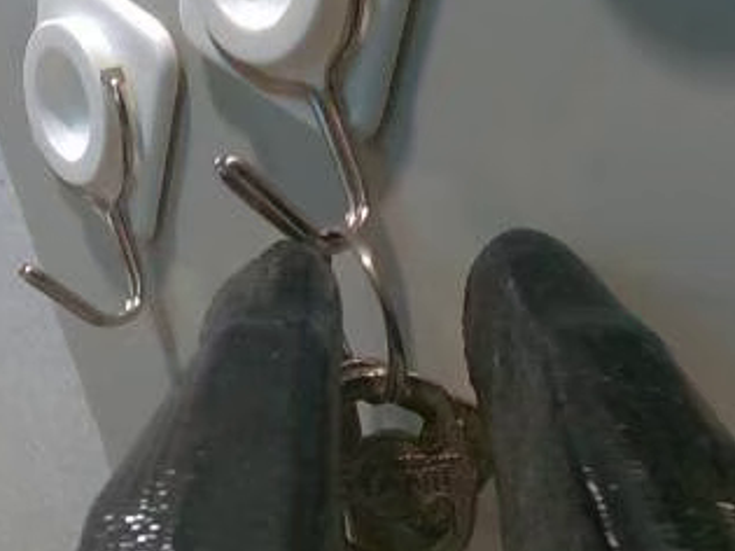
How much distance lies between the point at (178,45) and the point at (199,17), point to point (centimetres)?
1.6 centimetres

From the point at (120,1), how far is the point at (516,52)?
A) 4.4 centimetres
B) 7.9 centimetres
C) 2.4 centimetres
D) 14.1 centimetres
B

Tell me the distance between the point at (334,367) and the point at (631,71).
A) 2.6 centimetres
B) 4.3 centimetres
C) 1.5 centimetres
B

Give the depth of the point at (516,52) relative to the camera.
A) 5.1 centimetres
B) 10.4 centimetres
B

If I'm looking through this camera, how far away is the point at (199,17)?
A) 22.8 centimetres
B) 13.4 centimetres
B

